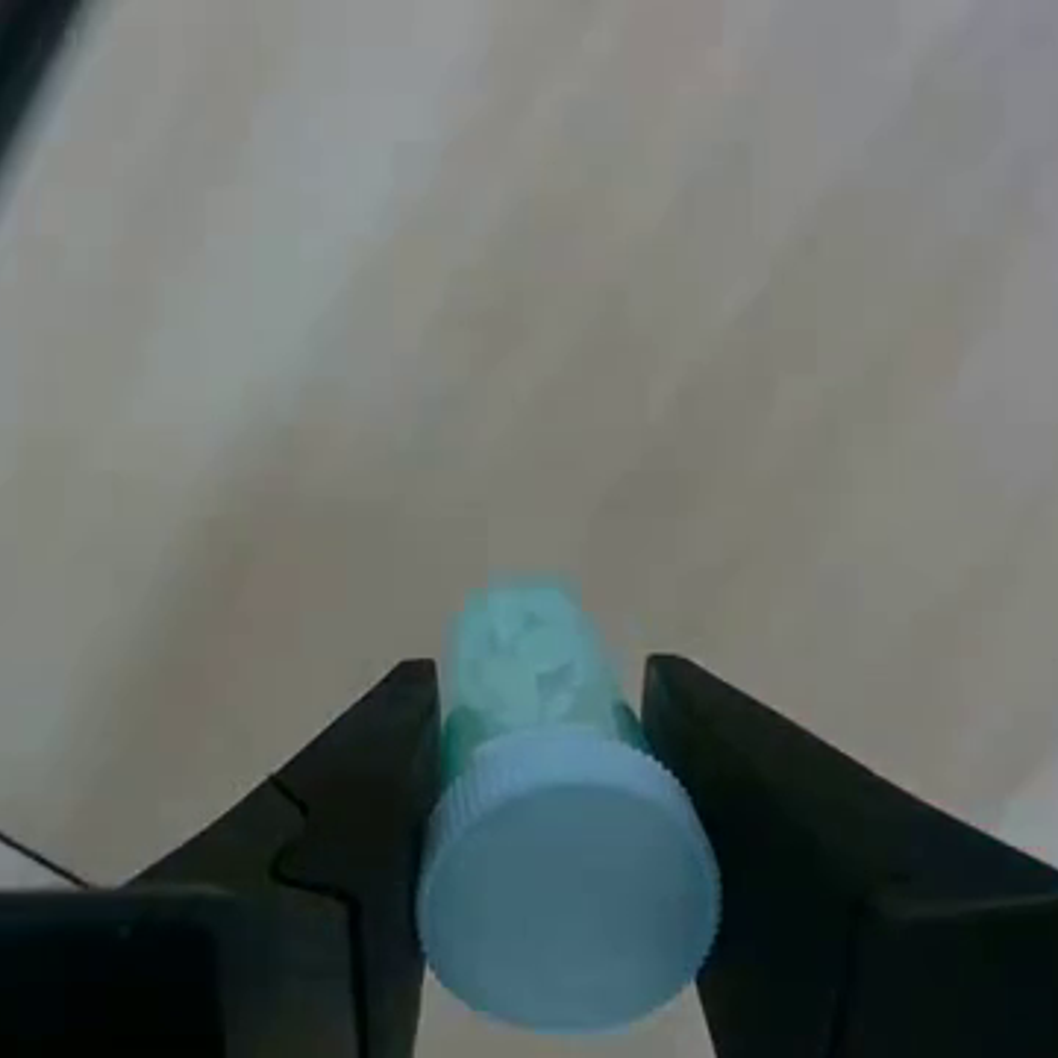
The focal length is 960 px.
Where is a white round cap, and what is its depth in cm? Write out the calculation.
Pixel: (548, 809)
Endpoints: (421, 881), (718, 881)
Size in the image = 718 - 421 = 297 px
True size: about 2.4 cm
Distance from the camera = focal length * true size / size in the image = 960 * 2.4 / 297 = 7.8 cm
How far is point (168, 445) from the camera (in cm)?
17.4
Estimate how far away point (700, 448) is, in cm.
16.8
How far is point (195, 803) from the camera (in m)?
0.191
